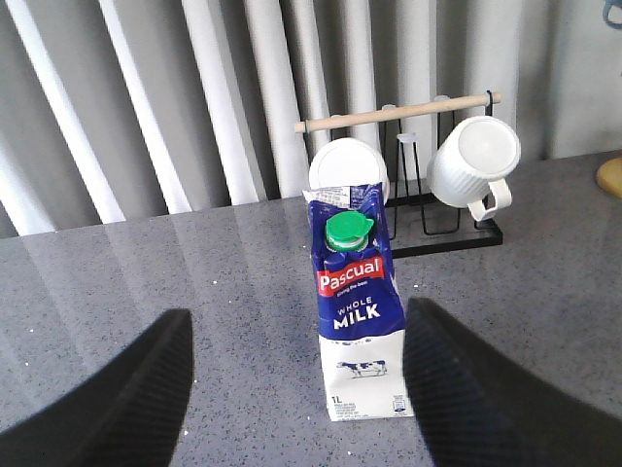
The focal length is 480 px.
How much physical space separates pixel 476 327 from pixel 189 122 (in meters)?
0.51

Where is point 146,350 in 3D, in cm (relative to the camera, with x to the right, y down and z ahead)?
(-3.2, 2.7, 9.3)

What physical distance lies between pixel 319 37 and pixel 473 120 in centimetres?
28.0

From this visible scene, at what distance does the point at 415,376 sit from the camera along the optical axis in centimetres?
10.8

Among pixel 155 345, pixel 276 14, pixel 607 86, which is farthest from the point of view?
pixel 607 86

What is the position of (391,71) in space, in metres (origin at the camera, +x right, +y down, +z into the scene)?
(0.122, -0.214, 0.730)

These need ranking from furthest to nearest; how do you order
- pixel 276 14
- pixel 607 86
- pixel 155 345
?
pixel 607 86 → pixel 276 14 → pixel 155 345

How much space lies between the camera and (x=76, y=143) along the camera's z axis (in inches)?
28.45

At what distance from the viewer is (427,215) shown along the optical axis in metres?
0.67

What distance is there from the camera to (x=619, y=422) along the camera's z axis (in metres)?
0.07

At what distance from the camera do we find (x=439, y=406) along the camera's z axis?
3.70 inches

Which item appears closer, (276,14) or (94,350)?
(94,350)

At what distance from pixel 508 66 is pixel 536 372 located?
1.474ft

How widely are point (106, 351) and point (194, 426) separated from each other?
6.57 inches

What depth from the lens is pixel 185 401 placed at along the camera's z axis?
0.343ft

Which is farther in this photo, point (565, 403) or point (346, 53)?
point (346, 53)

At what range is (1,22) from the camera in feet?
2.19

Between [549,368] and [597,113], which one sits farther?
[597,113]

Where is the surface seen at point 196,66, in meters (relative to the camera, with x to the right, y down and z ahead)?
(-0.173, -0.220, 0.725)

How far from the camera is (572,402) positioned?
0.07m

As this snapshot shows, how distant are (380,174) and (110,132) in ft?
1.46

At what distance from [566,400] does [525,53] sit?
73.1 cm

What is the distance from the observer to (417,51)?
2.280 ft
